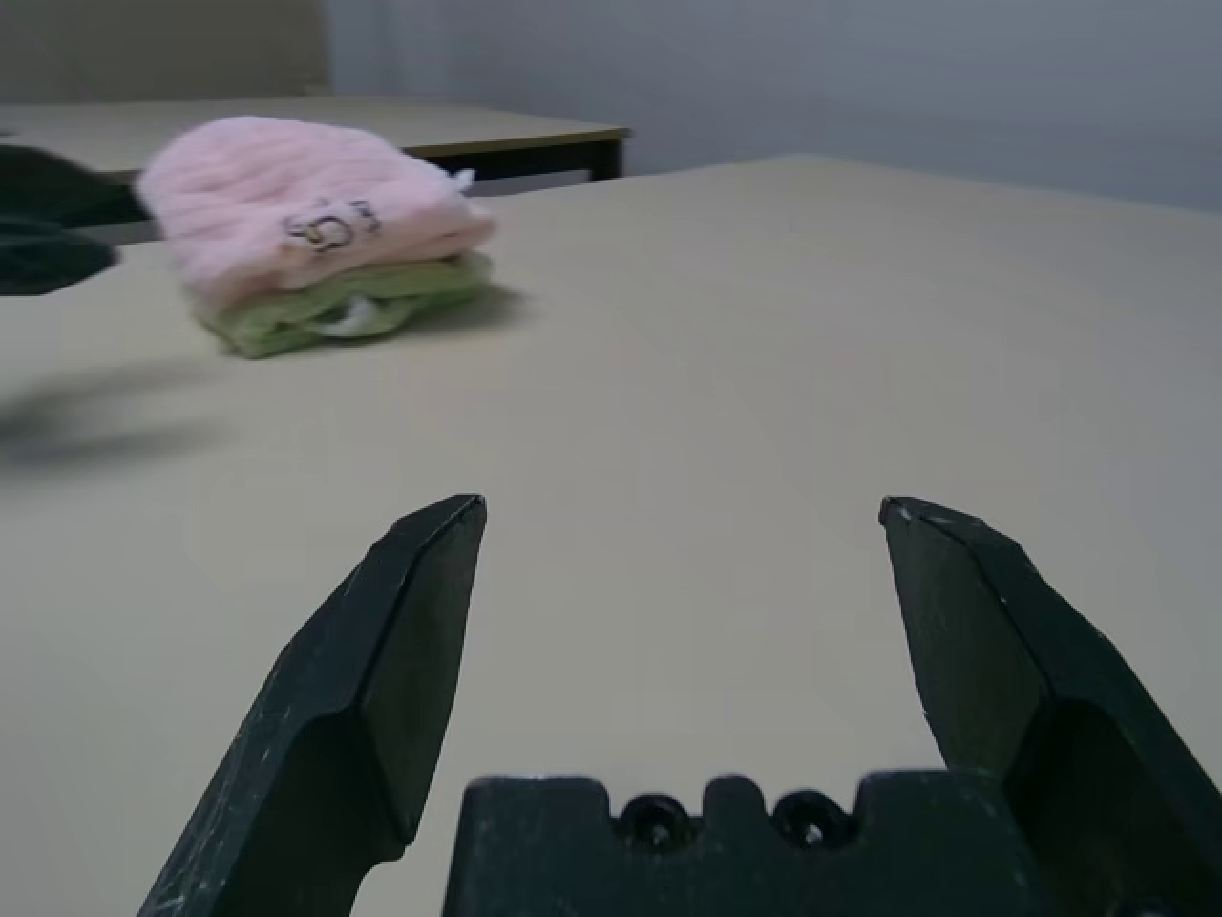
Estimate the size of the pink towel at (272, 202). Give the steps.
True span ≈ 15.3 cm
Edge pixels: (162, 228), (432, 165)
Span in the image = sqrt((432 - 162)^2 + (228 - 165)^2) = 277 px
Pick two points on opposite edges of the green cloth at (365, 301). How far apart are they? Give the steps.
True span ≈ 16.7 cm
Edge pixels: (213, 330), (485, 280)
Span in the image = sqrt((485 - 213)^2 + (330 - 280)^2) = 277 px
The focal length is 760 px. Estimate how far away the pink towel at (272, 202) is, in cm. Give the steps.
Depth = focal length * true span / span in the image = 760 * 15.3 / 277 = 42.0 cm
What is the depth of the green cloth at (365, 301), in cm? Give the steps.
Depth = focal length * true span / span in the image = 760 * 16.7 / 277 = 45.8 cm
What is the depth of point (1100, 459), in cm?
32.8
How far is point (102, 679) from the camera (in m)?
0.202
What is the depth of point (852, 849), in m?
0.060
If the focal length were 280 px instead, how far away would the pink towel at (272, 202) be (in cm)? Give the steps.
Depth = focal length * true span / span in the image = 280 * 15.3 / 277 = 15.5 cm
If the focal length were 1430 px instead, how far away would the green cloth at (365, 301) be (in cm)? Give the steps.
Depth = focal length * true span / span in the image = 1430 * 16.7 / 277 = 86.2 cm
